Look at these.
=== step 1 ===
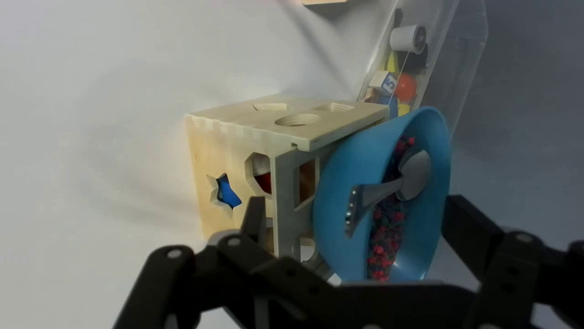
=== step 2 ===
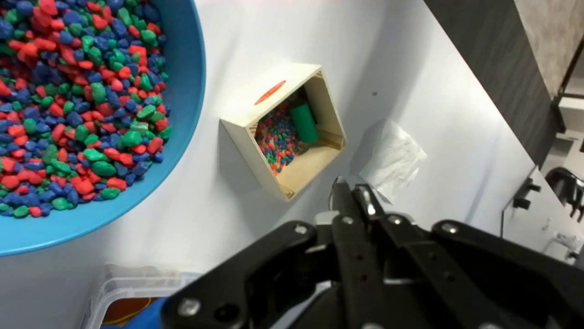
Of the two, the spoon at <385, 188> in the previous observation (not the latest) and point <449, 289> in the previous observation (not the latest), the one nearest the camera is point <449, 289> in the previous observation (not the latest).
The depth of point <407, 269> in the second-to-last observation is 32.8 centimetres.
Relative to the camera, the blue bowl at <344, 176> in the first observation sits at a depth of 23.6 centimetres.
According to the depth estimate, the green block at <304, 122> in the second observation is 47.5 centimetres from the camera.
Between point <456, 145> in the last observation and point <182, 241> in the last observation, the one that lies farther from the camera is point <456, 145> in the last observation.
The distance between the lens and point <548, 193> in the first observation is 70.9 centimetres.
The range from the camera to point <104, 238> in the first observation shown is 26.9 centimetres.
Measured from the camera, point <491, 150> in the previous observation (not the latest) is 76.8 centimetres away.
